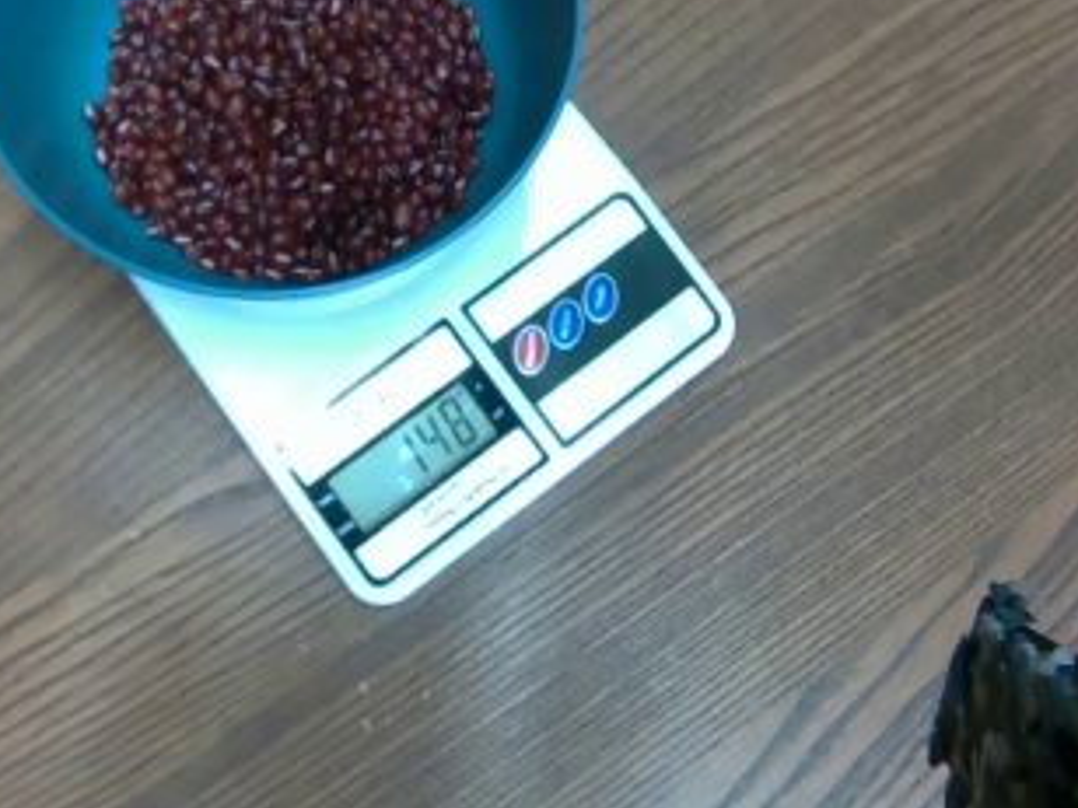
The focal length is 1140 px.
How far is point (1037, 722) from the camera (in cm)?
8.3
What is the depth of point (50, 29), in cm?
33.9
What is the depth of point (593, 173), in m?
0.376
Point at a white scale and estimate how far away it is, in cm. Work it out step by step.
Position in the image: (421, 393)
Opposite edges: (255, 452), (634, 182)
Apparent size = √((634 - 255)² + (452 - 182)²) = 465 px
True size ≈ 15.0 cm
Distance from the camera = focal length · true size / apparent size = 1140 · 15.0 / 465 = 36.8 cm
